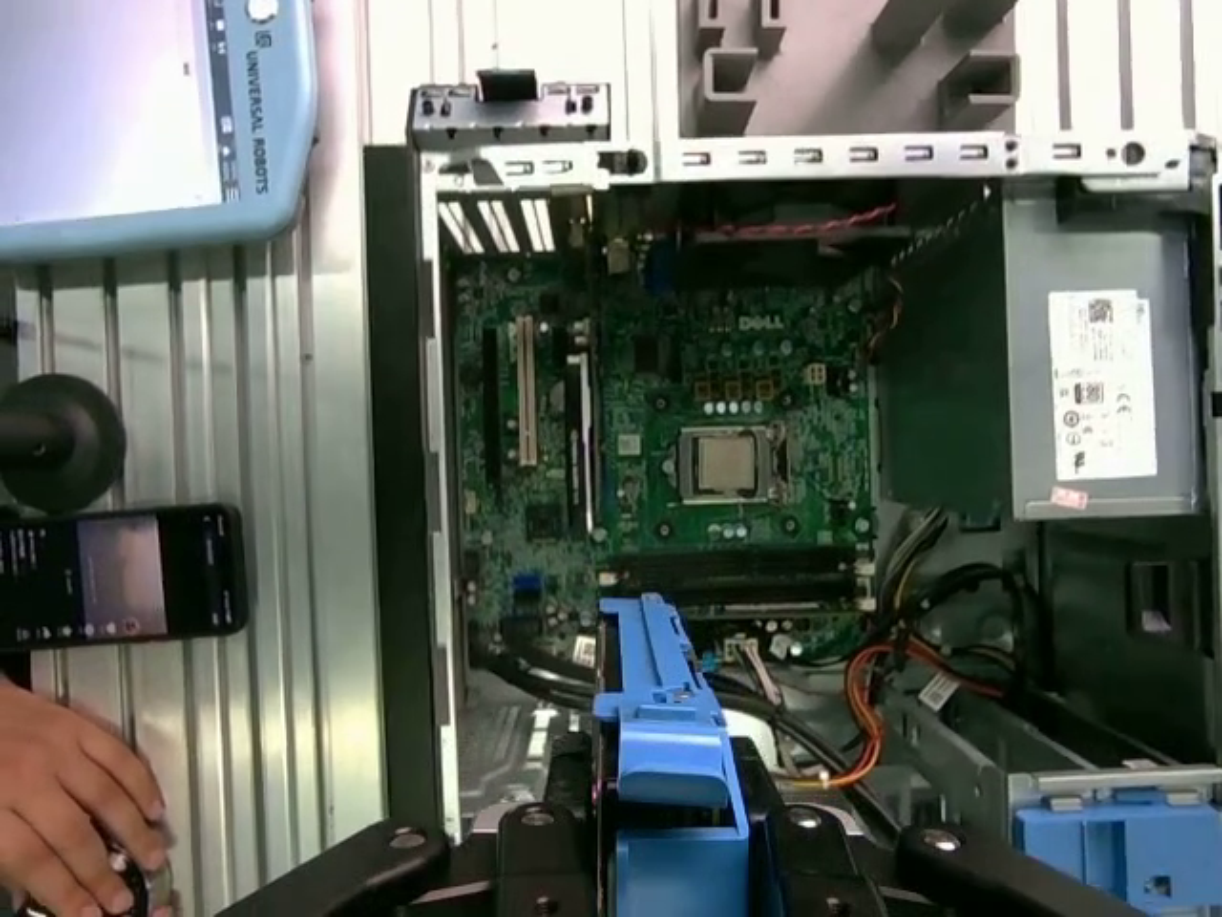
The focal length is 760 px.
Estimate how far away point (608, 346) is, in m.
0.447
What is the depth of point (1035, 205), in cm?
30.9
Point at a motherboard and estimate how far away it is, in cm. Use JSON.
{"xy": [663, 440], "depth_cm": 44.7}
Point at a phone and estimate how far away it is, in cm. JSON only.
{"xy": [134, 574], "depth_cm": 44.6}
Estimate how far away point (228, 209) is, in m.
0.419
